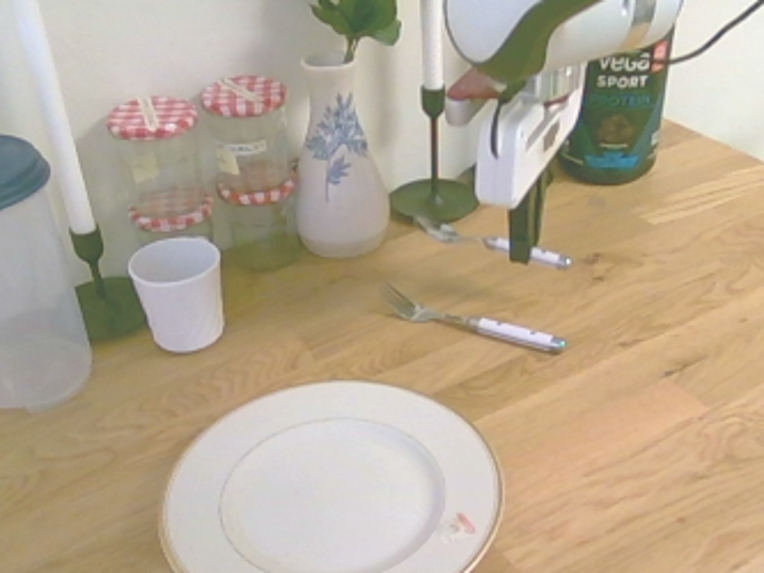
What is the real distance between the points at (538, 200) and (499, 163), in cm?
12.4
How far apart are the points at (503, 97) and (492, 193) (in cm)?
7.9
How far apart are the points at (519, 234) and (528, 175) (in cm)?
9.9
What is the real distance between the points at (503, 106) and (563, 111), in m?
0.133
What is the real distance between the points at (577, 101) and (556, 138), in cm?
6.2
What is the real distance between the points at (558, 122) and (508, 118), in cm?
11.4
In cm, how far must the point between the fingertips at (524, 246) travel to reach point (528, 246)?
1.6
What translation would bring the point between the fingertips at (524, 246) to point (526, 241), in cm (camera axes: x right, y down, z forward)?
0.0, -0.2, -1.9
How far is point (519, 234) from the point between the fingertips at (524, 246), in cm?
2.4
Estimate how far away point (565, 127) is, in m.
0.843
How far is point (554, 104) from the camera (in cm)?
76.5
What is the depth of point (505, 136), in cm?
71.9
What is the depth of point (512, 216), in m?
0.850
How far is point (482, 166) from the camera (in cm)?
73.7
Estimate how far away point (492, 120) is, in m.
0.706
